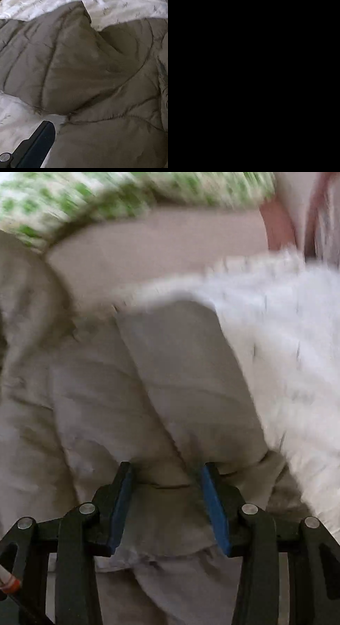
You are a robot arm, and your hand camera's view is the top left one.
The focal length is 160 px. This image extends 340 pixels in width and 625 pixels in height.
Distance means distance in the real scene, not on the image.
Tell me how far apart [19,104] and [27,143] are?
12.4cm

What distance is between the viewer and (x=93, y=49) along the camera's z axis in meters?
0.176

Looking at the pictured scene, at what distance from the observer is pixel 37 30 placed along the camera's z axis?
0.228m

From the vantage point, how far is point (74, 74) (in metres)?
0.165

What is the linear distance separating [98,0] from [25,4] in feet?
0.673

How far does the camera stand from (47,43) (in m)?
0.186

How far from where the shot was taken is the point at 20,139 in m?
0.176

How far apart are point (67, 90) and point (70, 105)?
0.049 feet

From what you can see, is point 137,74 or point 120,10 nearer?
point 137,74

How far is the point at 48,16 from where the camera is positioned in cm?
24.0

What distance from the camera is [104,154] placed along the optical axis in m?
0.128

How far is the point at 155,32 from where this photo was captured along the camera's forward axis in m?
0.233

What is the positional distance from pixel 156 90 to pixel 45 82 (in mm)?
119

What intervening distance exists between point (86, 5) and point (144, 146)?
0.318 meters

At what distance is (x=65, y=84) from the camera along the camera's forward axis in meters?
0.162

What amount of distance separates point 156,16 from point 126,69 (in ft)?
0.703

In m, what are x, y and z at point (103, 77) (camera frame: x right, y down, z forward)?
(0.021, -0.007, 0.169)

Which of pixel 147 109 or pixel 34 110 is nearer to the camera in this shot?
pixel 147 109

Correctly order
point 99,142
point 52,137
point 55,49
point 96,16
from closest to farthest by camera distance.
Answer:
1. point 52,137
2. point 99,142
3. point 55,49
4. point 96,16

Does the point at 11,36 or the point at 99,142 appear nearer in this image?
the point at 99,142

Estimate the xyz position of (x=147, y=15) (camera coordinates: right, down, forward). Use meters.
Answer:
(0.137, -0.156, 0.316)

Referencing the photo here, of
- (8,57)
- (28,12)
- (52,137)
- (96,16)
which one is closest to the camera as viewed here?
(52,137)

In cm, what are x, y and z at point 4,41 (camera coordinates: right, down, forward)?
(-15.4, -7.4, 27.0)
